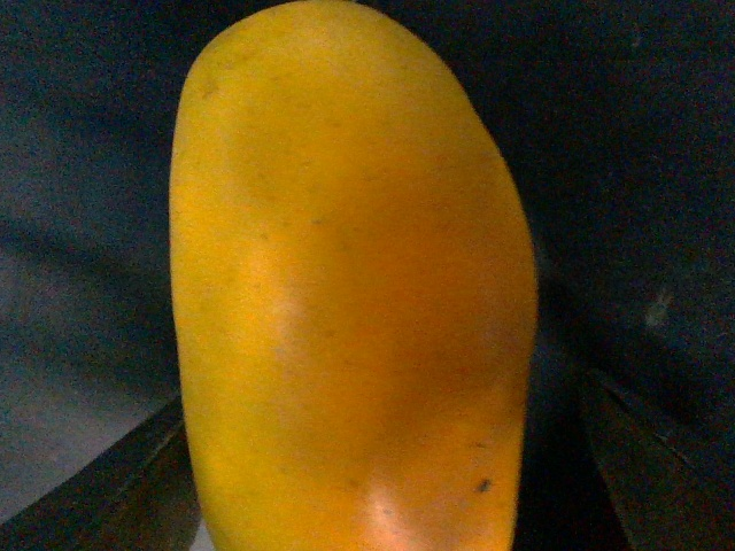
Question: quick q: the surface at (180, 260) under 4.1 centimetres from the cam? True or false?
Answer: False.

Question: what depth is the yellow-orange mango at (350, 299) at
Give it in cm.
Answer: ~5.9 centimetres.

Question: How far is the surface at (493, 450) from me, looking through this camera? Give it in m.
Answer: ~0.067 metres.

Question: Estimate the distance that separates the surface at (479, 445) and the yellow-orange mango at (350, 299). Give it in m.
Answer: ~0.029 metres.

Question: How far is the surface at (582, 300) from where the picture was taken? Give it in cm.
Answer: ~12.0 centimetres.

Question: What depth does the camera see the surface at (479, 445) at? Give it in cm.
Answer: ~6.6 centimetres.

